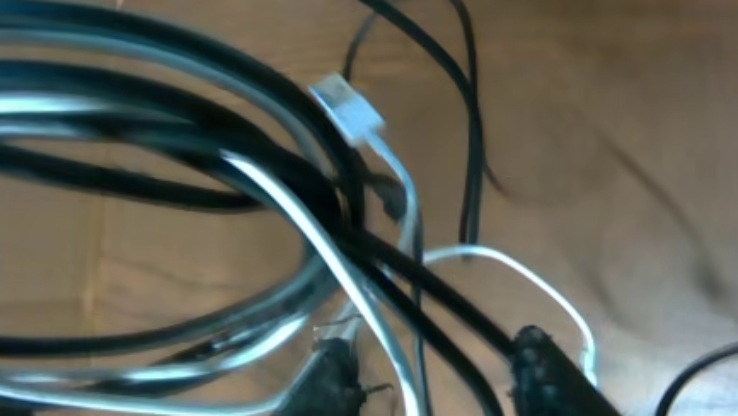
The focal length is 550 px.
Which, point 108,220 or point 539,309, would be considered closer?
point 539,309

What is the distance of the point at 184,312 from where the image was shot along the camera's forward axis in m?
0.667

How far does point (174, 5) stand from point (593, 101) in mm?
624

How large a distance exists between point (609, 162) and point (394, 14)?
0.221 metres

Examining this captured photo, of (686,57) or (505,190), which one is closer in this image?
(686,57)

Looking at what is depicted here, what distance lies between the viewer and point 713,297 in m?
0.259

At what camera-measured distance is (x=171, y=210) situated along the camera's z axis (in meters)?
0.710

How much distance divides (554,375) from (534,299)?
0.271 m

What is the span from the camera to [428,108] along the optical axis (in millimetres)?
405

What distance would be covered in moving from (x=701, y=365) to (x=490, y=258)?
13.7 centimetres

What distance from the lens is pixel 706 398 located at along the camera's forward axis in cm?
26.0

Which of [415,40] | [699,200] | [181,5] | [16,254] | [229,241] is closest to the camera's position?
[699,200]

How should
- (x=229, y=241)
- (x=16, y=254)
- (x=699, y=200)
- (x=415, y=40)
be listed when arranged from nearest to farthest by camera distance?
(x=699, y=200), (x=415, y=40), (x=229, y=241), (x=16, y=254)

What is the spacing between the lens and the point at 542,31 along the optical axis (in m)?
0.336

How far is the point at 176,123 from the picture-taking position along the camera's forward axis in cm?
10.5

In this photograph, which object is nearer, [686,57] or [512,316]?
[686,57]

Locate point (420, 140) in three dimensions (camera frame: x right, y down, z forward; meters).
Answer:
(0.039, -0.050, 0.410)

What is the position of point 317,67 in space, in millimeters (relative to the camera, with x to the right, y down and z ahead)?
(-45, -129, 506)

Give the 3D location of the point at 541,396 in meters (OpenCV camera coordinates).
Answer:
(0.023, 0.025, 0.073)

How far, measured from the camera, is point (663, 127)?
0.279 m

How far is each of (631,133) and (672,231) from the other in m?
0.057

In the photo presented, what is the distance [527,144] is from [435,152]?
7.7cm

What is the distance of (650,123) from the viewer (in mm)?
284
